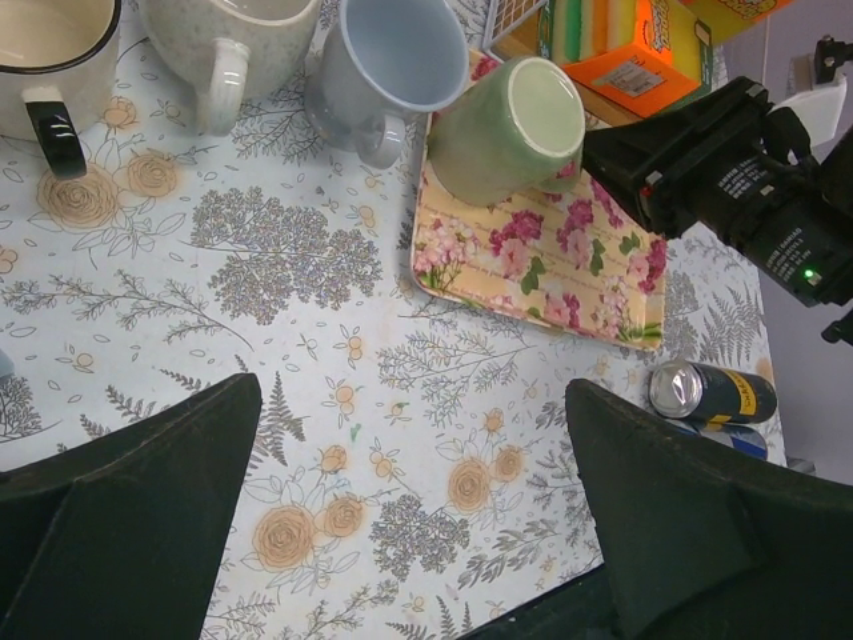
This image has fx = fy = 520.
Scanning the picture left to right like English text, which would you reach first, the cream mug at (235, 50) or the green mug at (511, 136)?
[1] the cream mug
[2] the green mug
1

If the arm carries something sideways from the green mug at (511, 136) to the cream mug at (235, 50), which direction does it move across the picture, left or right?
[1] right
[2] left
2

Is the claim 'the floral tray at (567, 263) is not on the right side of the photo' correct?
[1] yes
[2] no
2

